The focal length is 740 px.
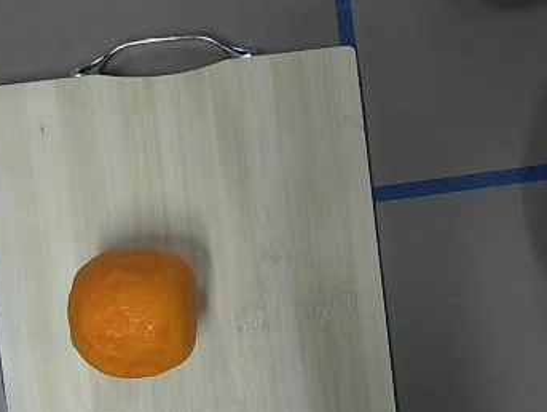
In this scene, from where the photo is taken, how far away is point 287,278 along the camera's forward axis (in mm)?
471

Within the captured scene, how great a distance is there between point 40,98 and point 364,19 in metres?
0.211

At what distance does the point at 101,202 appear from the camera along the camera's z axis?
466 mm

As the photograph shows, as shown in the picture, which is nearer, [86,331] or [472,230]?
[86,331]

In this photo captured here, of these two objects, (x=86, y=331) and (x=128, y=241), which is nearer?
(x=86, y=331)

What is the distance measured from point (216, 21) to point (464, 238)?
0.212 meters

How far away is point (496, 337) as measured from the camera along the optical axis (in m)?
0.483

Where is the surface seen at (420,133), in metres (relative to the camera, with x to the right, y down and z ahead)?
(0.094, -0.047, 0.476)

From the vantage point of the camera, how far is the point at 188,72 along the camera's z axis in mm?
466

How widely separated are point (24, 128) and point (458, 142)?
27.6cm

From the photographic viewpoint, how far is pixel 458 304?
1.580 ft

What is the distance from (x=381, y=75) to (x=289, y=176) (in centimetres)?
8.8

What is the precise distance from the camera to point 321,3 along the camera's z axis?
47.0 cm

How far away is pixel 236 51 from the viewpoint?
0.470 meters

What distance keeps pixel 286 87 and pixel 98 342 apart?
193 mm

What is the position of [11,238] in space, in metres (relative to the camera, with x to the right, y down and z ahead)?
(-0.166, 0.021, 0.466)

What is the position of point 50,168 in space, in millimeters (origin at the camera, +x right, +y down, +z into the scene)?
(-141, -24, 465)

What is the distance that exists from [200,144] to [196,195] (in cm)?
3.2

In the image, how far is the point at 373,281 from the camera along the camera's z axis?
18.63 inches

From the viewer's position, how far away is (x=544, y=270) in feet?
1.583

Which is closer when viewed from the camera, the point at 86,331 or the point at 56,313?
the point at 86,331
